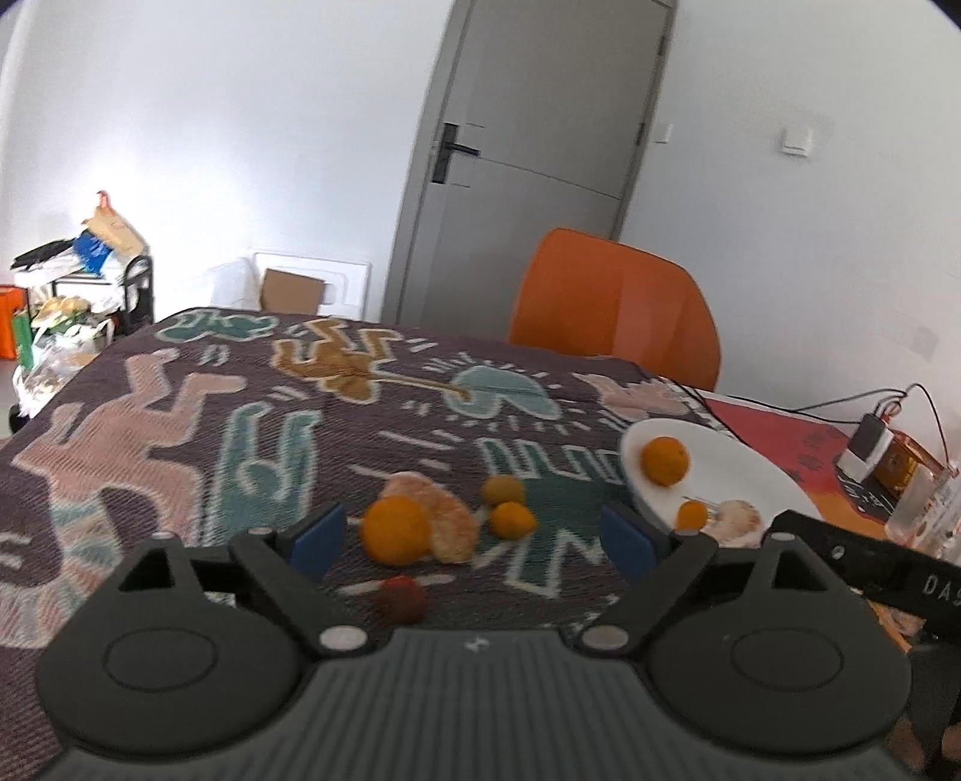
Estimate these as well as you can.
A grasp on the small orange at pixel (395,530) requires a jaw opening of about 0.037 m.
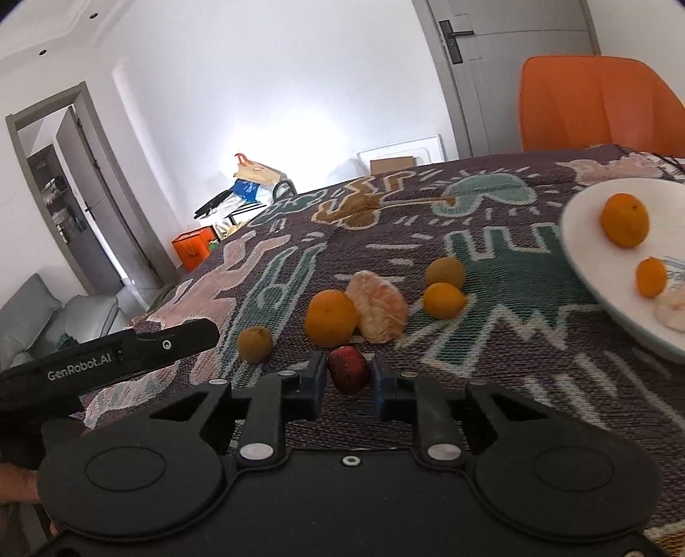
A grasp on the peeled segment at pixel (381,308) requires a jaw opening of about 0.032 m.
